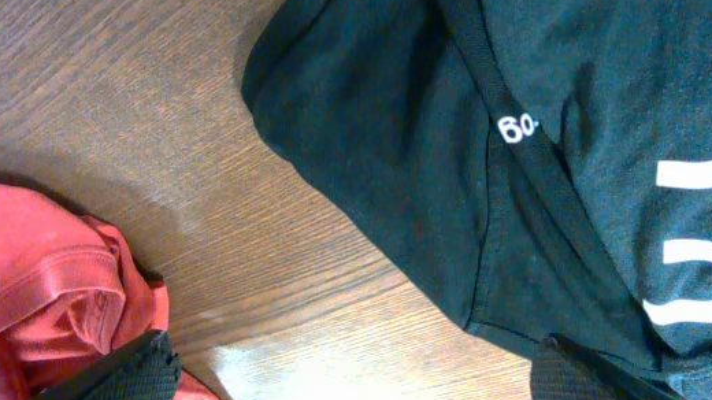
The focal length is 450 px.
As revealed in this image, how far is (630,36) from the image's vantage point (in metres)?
0.151

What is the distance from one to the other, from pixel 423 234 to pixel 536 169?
5.6 centimetres

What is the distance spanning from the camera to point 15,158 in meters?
0.246

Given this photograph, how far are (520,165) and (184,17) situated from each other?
0.158m

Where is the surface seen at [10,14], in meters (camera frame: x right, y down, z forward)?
(-0.165, -0.088, 0.207)

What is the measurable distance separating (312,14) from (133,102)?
10.4cm

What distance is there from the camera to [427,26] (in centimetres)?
16.7

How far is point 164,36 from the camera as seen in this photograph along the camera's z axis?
0.198 metres

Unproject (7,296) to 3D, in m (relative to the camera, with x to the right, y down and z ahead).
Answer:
(-0.185, 0.051, 0.234)

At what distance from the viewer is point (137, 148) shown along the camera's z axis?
22.8 centimetres

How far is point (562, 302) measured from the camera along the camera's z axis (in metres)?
0.218

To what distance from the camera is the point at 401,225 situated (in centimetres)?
20.5

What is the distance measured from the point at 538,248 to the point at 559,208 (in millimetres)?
26

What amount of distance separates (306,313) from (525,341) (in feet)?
0.393

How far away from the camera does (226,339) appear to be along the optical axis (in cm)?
28.1

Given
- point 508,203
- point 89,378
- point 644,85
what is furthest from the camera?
point 508,203

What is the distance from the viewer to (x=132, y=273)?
25.7cm

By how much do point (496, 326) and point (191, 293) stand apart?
6.96 inches

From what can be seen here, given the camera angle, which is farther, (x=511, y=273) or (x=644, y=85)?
(x=511, y=273)

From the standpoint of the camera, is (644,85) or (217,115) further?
(217,115)

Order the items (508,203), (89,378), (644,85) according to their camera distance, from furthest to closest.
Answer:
1. (508,203)
2. (644,85)
3. (89,378)

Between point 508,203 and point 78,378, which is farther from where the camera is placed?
point 508,203

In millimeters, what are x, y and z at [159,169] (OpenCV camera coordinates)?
(-103, -16, 231)
